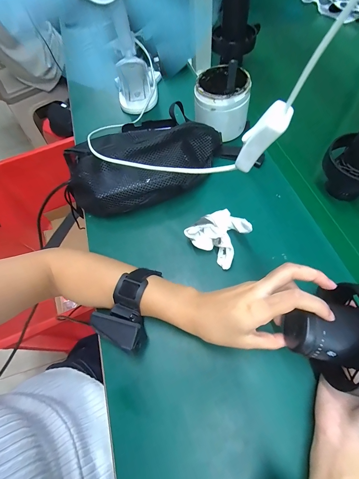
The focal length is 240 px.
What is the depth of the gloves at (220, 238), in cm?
35.1
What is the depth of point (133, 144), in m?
0.360
